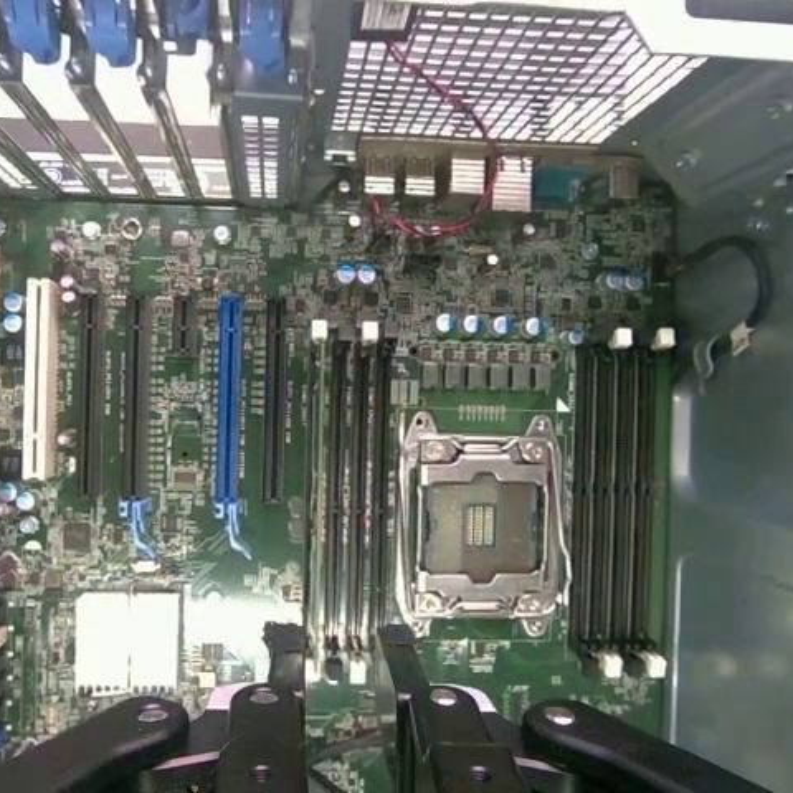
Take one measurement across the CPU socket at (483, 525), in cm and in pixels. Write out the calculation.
Actual size ≈ 8.2 cm
Edges: (481, 617), (486, 437)
Size in pixels = sqrt((486 - 481)^2 + (617 - 437)^2) = 180 px
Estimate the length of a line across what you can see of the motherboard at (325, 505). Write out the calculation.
Actual size ≈ 24.4 cm
Edges: (319, 207), (330, 742)
Size in pixels = sqrt((330 - 319)^2 + (742 - 207)^2) = 535 px
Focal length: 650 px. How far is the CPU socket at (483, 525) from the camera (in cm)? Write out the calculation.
Depth = focal length * actual size / size in pixels = 650 * 8.2 / 180 = 29.6 cm
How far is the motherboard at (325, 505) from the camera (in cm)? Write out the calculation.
Depth = focal length * actual size / size in pixels = 650 * 24.4 / 535 = 29.6 cm
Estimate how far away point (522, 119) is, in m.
0.24
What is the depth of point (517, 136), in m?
0.26
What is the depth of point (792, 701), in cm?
23.4
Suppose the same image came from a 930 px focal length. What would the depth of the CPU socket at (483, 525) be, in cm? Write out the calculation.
Depth = focal length * actual size / size in pixels = 930 * 8.2 / 180 = 42.4 cm
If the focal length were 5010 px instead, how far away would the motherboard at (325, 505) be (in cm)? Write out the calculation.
Depth = focal length * actual size / size in pixels = 5010 * 24.4 / 535 = 228.5 cm
